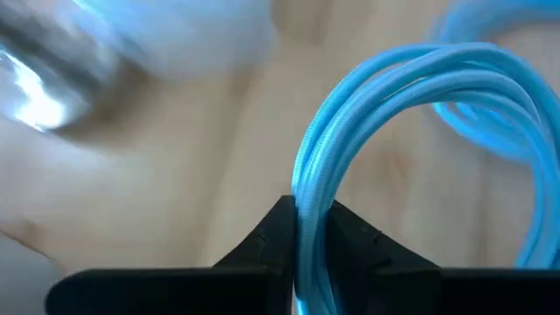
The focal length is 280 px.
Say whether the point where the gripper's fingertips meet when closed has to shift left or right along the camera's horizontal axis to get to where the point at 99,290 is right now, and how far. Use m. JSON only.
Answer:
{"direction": "left", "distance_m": 0.034}

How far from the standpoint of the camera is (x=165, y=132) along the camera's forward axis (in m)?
0.24

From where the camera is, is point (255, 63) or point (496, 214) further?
point (255, 63)

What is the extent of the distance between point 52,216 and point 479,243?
1.057 ft

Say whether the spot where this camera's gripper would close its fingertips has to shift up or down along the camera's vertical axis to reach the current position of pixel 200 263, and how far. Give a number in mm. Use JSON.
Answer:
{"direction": "down", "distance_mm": 56}

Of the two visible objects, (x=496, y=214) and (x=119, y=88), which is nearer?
(x=496, y=214)

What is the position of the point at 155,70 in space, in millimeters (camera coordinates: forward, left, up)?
(253, 114, 82)

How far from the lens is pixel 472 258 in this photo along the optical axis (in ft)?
0.60

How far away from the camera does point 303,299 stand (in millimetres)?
88

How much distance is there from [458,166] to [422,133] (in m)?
0.03

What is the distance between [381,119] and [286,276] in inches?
2.24

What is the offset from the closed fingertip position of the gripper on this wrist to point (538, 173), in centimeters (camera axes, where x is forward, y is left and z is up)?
(1.7, -10.6, 1.3)

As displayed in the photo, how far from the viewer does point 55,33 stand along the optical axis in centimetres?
22.5

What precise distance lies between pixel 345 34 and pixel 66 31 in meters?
0.23

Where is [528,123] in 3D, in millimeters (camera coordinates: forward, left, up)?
(115, -100, 15)

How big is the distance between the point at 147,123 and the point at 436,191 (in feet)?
0.76

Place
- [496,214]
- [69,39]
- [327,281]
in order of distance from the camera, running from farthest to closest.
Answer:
[69,39] > [496,214] > [327,281]

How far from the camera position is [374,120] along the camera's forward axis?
91 mm

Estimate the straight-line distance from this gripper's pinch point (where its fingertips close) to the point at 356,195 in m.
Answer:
0.10

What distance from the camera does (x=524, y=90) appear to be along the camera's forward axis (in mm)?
116

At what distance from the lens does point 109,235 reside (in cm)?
22.0

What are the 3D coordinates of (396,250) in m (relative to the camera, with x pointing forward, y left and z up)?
(0.066, -0.027, -0.021)

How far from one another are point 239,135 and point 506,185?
0.633 feet

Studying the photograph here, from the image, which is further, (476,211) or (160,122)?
(160,122)

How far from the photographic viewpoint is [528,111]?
11.4 cm

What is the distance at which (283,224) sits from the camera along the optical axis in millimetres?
81

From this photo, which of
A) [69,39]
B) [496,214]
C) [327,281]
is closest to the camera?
[327,281]
